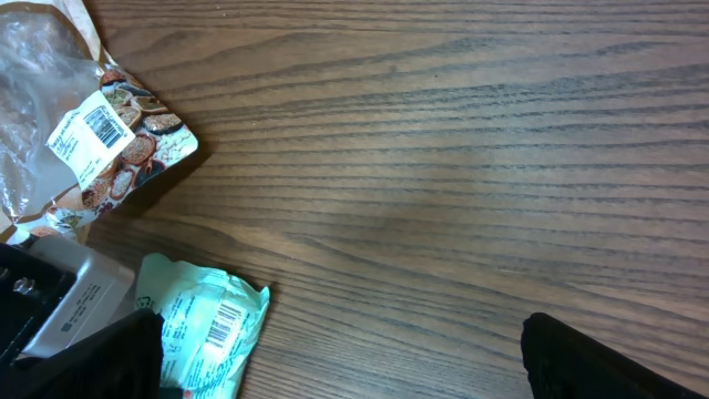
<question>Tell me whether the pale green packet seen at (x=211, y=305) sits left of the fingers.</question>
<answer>yes</answer>
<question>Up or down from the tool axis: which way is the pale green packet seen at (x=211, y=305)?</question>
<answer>down</answer>
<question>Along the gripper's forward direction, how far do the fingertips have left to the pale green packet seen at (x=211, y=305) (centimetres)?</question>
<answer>8.9 centimetres</answer>
